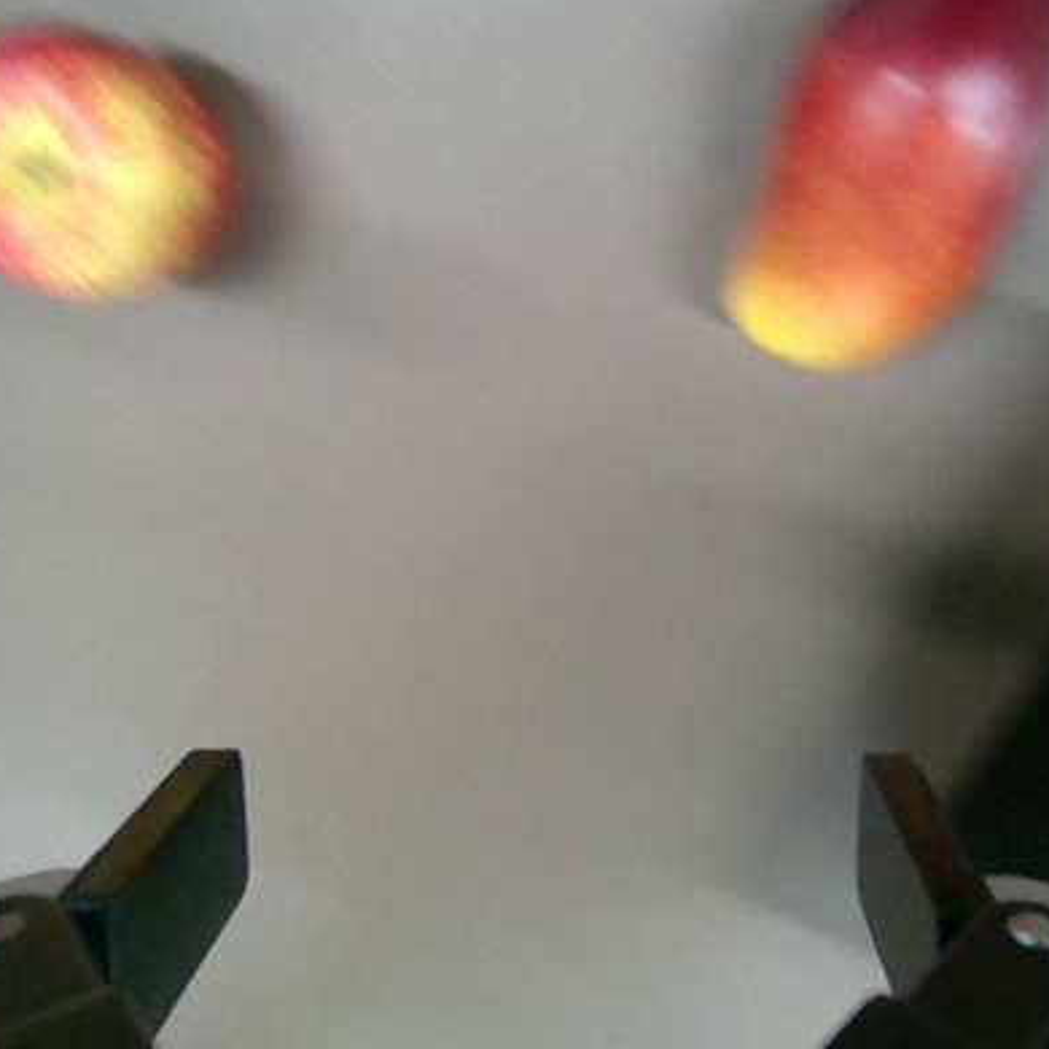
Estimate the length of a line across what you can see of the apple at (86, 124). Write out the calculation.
Physical size ≈ 7.1 cm
Edges: (24, 280), (120, 40)
Size in the image = sqrt((120 - 24)^2 + (280 - 40)^2) = 258 px
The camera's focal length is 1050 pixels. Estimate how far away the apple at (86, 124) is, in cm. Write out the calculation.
Depth = focal length * physical size / size in the image = 1050 * 7.1 / 258 = 28.9 cm
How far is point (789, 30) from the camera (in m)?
0.30
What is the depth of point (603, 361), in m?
0.34
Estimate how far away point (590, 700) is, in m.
0.38
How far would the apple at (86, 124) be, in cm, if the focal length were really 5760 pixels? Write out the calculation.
Depth = focal length * physical size / size in the image = 5760 * 7.1 / 258 = 158.5 cm
